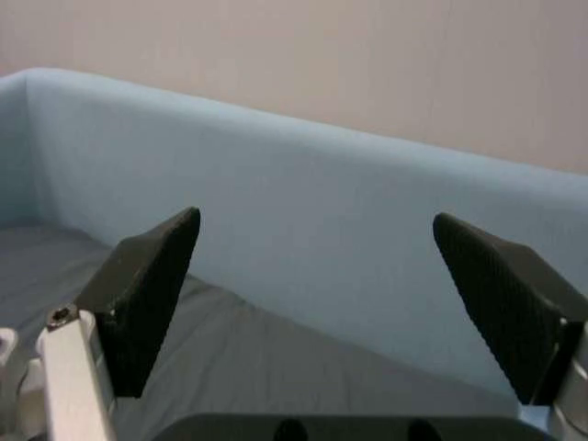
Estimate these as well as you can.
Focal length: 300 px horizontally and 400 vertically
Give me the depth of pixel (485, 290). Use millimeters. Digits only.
97
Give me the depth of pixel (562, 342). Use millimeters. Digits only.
73
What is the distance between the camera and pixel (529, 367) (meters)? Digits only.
0.081
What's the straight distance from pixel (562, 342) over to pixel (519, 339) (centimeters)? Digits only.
1.2
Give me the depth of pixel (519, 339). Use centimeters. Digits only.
8.4
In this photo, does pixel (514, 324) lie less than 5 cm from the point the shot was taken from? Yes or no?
no
